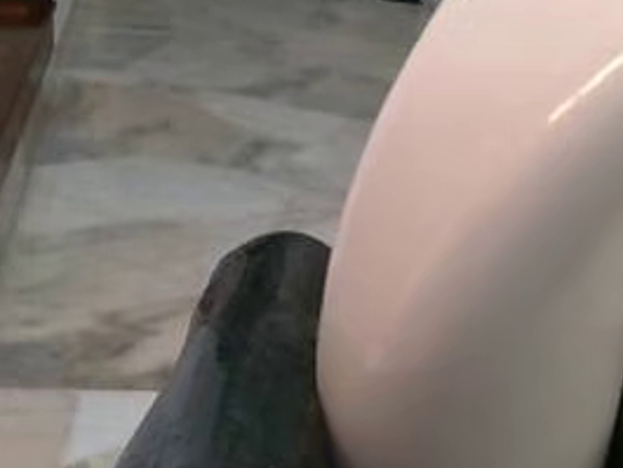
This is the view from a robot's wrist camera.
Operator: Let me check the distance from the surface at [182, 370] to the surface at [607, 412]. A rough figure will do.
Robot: 3 cm.
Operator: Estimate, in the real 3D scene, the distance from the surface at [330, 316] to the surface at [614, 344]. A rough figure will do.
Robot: 2 cm.
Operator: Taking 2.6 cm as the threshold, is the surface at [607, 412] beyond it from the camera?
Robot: Yep.
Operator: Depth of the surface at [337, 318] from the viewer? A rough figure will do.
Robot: 6 cm.
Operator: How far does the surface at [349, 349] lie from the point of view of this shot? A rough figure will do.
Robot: 6 cm.
